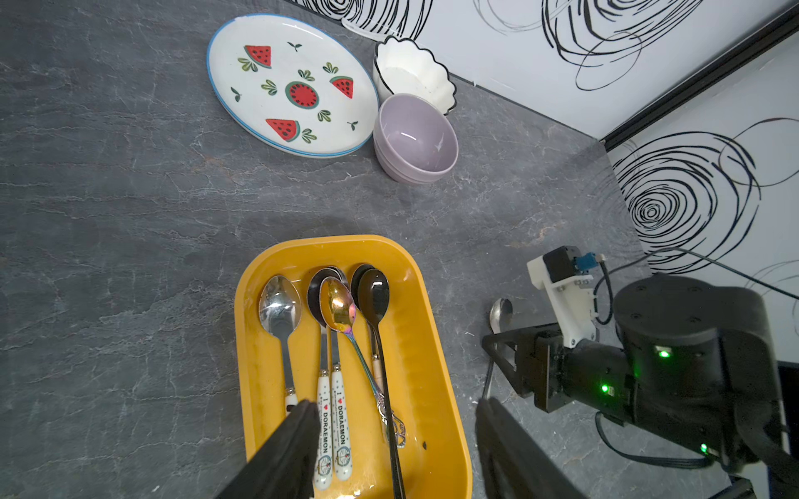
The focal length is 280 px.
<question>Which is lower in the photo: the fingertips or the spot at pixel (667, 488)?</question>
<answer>The spot at pixel (667, 488).</answer>
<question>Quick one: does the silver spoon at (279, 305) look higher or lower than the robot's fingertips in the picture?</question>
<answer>Higher.</answer>
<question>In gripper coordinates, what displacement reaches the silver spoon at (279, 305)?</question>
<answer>10.9 centimeters to the left, 6.9 centimeters down, 14.7 centimeters forward.</answer>
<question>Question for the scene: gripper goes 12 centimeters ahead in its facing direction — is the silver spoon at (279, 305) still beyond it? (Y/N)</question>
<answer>Y</answer>
